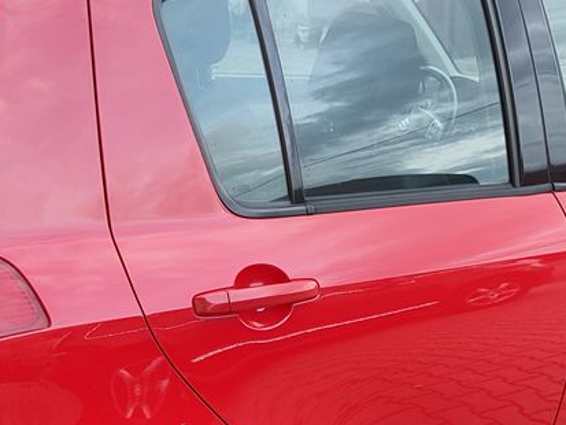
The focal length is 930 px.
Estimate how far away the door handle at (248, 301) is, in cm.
136.4
